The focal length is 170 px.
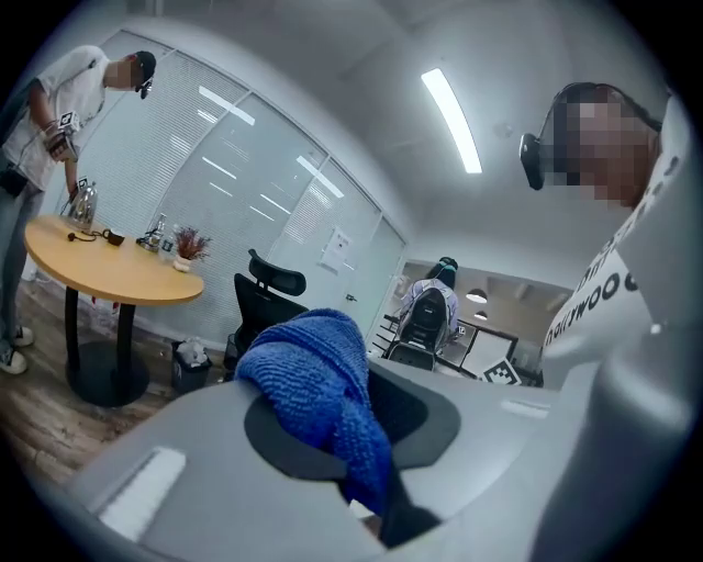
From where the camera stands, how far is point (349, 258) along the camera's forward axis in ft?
7.212

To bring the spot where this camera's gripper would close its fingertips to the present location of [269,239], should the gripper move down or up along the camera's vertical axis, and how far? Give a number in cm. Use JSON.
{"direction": "up", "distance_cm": 42.3}

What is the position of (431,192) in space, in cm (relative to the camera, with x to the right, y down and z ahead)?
(167.6, -167.1, 281.5)

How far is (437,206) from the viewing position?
113.98 inches

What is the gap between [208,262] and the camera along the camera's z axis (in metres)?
1.188

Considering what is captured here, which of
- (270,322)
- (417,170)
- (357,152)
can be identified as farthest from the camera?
(417,170)

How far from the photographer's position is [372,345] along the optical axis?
2936 mm

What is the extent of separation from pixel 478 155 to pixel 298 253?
2.249 metres

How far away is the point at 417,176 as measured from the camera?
8.424 feet

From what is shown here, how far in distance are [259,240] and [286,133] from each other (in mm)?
1152

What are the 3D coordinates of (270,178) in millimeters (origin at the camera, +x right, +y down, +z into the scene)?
(-707, -949, 1359)

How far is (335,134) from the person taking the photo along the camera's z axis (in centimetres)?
163.5

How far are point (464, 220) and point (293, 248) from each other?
2.829 meters

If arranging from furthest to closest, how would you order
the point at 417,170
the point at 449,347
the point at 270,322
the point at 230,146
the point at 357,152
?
the point at 417,170, the point at 357,152, the point at 449,347, the point at 230,146, the point at 270,322

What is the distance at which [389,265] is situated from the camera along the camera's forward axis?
2809 mm

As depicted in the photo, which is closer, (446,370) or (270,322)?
(270,322)

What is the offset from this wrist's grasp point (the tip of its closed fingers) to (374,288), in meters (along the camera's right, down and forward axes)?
(0.460, 0.113, 2.557)

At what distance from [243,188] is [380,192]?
1.848m

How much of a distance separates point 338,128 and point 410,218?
195.0 cm

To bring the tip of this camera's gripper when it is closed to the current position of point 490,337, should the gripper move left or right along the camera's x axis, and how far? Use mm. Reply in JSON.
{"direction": "right", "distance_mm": 1265}

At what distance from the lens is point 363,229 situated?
2239 mm

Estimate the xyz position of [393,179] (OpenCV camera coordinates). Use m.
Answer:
(0.796, -1.620, 2.426)

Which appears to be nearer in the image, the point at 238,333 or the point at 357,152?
the point at 238,333

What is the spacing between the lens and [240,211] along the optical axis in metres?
1.267

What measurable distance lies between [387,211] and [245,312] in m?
2.356

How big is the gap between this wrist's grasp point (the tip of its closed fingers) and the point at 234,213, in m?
1.617

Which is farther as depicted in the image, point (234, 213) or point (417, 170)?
point (417, 170)
